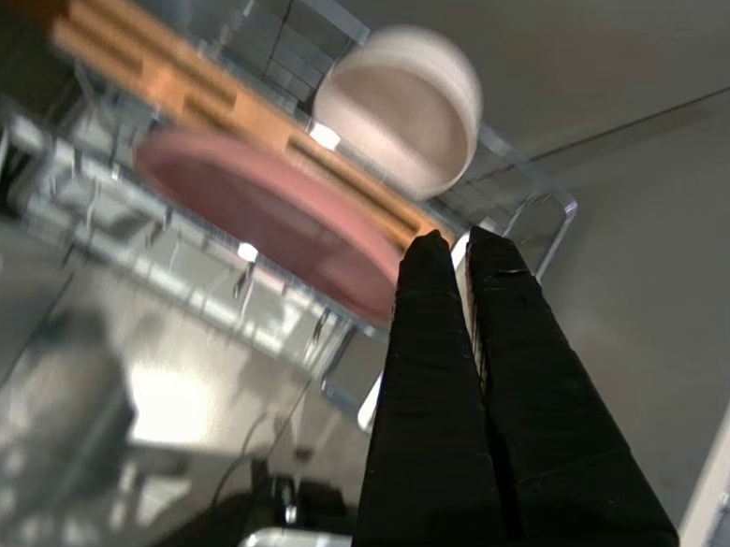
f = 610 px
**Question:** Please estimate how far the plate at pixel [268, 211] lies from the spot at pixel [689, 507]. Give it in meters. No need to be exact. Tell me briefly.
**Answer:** Estimated: 0.30 m.

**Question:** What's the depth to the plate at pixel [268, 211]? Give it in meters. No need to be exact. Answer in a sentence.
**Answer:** The camera is 0.42 m from the plate at pixel [268, 211].

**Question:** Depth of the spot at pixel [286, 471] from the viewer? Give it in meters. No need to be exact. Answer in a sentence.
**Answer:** The camera is 0.93 m from the spot at pixel [286, 471].

